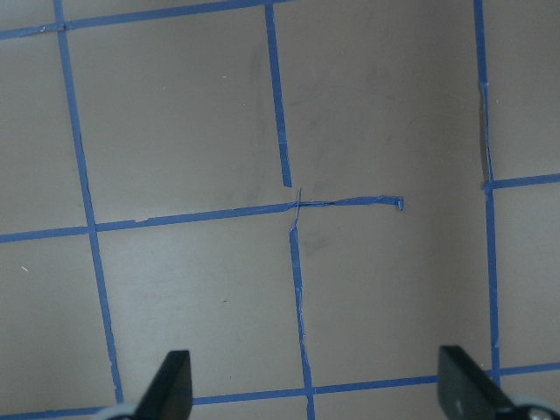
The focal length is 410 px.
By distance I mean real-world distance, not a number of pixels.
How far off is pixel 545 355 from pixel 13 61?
74.2 cm

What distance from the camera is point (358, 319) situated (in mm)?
508

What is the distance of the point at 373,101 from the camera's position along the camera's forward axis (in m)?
0.474

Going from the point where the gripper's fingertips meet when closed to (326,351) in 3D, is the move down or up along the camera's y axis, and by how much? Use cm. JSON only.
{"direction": "down", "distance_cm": 11.9}

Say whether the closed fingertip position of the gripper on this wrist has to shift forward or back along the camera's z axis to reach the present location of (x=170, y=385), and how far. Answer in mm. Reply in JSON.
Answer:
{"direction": "back", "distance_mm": 40}

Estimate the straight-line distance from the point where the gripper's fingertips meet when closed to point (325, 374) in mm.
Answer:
390

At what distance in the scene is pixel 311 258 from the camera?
0.499m

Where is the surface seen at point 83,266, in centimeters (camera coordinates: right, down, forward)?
(-24.6, 6.8, 50.5)

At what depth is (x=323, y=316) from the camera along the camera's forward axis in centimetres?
50.8

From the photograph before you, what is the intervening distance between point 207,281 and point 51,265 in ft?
0.645

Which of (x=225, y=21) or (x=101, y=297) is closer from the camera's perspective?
(x=225, y=21)

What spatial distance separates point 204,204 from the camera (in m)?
0.493

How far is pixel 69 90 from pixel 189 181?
6.92 inches

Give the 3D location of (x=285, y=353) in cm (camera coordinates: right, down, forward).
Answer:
(0.6, 18.1, 51.5)

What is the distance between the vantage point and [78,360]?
521 mm

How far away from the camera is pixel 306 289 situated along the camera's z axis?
1.654ft

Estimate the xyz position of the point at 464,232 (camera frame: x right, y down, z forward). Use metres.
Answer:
(0.222, 0.025, 0.492)

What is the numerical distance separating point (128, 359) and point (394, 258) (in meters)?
0.360

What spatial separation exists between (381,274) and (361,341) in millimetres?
90

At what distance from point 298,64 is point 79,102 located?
263 mm

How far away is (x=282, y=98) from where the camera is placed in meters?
0.475

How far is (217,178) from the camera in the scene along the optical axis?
19.23 inches

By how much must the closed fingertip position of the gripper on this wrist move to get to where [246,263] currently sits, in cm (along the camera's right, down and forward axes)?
(-5.5, 0.7, 34.1)

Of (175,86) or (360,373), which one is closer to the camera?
(175,86)
